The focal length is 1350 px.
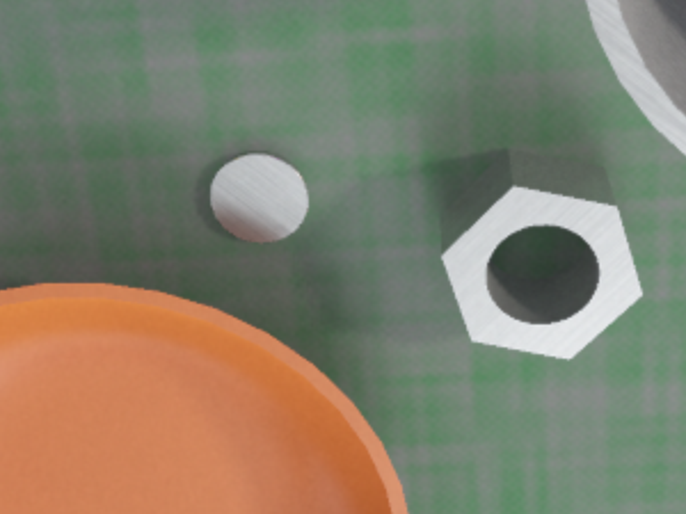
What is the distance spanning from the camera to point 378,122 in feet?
0.813

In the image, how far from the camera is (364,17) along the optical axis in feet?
0.782

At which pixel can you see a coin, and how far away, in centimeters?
[259,197], 25.4 centimeters

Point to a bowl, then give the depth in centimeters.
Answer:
(106,506), 28.7 centimeters

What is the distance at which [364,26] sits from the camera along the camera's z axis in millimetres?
239

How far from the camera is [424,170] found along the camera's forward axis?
0.826 ft

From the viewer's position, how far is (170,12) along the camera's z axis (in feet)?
0.787

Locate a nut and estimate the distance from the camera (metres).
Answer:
(552, 300), 0.253 metres

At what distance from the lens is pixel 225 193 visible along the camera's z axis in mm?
254
